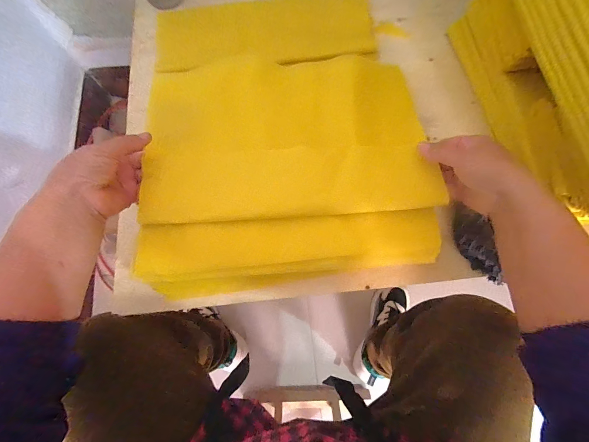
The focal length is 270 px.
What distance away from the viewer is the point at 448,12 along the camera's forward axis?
1.595 feet

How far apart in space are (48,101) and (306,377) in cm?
101.7

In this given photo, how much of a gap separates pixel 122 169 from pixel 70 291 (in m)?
0.138

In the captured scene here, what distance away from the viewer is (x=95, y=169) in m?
0.273

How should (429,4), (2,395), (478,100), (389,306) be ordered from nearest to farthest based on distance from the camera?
(2,395)
(478,100)
(429,4)
(389,306)

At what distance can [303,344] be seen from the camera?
711mm

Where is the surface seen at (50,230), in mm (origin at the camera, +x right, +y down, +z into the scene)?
(-221, 8, 245)

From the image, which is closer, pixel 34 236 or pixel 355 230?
pixel 34 236

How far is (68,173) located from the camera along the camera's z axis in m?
0.256

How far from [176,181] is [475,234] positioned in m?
0.389

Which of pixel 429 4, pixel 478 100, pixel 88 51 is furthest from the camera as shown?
pixel 88 51

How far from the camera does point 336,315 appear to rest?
0.764 metres

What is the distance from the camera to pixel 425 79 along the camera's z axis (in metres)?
0.472

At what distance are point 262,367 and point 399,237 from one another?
0.590 metres

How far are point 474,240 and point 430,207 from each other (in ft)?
0.314

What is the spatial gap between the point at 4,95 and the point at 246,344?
82.2cm

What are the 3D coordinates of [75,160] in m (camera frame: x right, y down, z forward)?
(-0.213, -0.059, 0.262)

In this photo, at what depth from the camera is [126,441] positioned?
13.46 inches

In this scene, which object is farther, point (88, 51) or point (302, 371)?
point (88, 51)

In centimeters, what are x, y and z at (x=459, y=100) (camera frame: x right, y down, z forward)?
(27.4, -20.1, 45.0)

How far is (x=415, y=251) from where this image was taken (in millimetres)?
325

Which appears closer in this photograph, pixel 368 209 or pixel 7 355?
pixel 7 355

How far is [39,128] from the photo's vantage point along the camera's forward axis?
0.695 metres
